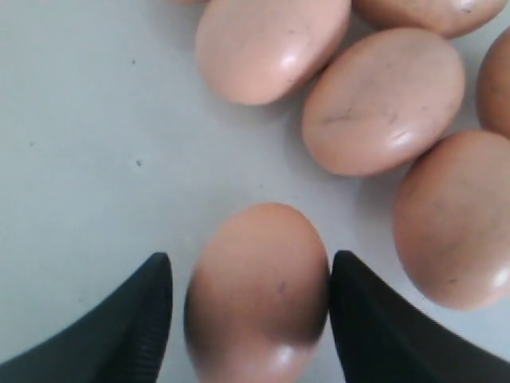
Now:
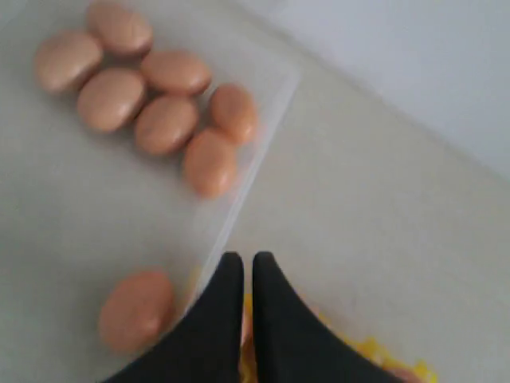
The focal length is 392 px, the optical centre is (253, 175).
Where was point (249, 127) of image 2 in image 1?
out of view
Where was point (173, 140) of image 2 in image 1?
[399, 149]
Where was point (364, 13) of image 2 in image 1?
out of view
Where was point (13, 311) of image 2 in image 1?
out of view
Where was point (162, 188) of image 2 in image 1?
[337, 236]
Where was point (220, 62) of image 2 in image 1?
out of view
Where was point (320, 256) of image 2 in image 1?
out of view
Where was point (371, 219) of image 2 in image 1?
out of view
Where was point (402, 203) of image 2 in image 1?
out of view
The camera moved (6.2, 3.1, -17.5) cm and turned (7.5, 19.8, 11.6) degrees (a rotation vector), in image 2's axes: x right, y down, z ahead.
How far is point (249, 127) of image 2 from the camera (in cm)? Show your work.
In image 1: out of view, so can't triangulate
Depth ≈ 31.9 cm
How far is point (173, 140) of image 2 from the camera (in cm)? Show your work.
In image 1: (399, 149)
Lens distortion: small
Corrected for the turn = (399, 149) rotated by (-7.5, -19.8, -11.6) degrees = (255, 187)
Shift in x = 255 − 173 = 82 px
Pixels from centre = 255 − 253 = 2 px
Depth = (focal length × move right − pixels from centre × move ahead) / shift = (392 × 6.2 − 2 × (-17.5)) / 82 = (2430.4 − (-35)) / 82 = 2465.4 / 82 = 30.1 cm
